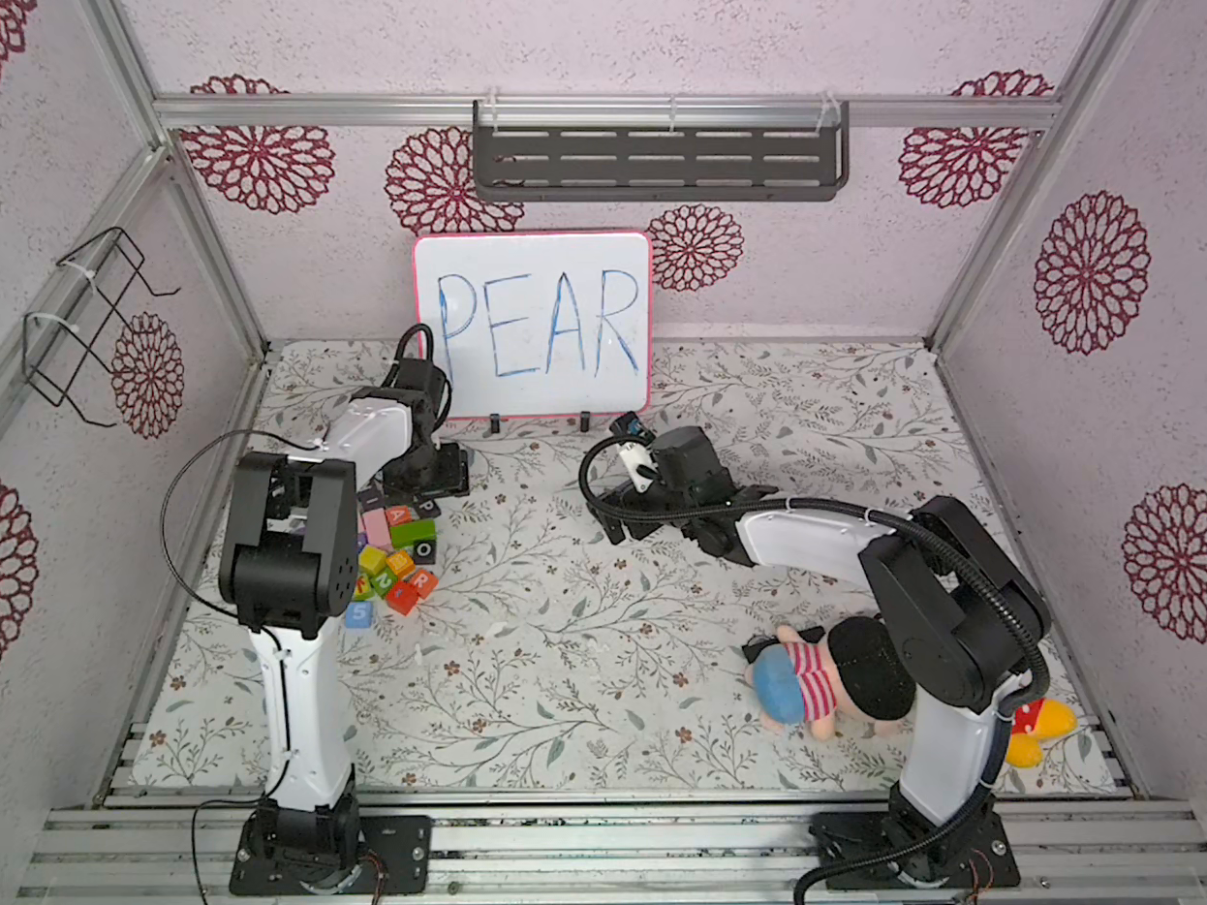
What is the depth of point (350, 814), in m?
0.677
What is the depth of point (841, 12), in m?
0.871
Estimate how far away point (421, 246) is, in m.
1.042
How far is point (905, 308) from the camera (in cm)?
123.7
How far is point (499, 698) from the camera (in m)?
0.860
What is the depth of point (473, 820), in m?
0.784
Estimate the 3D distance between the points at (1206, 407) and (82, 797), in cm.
132.6
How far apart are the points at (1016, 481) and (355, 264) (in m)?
1.085
